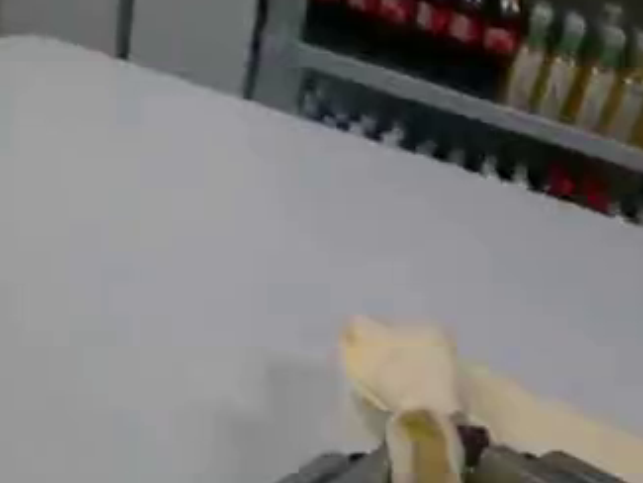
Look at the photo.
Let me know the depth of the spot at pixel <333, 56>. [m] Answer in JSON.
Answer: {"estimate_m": 1.32}
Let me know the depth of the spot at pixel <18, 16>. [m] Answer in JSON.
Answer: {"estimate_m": 2.20}
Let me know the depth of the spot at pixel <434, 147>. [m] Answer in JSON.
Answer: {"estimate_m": 1.47}
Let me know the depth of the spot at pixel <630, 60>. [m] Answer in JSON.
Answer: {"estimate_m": 1.24}
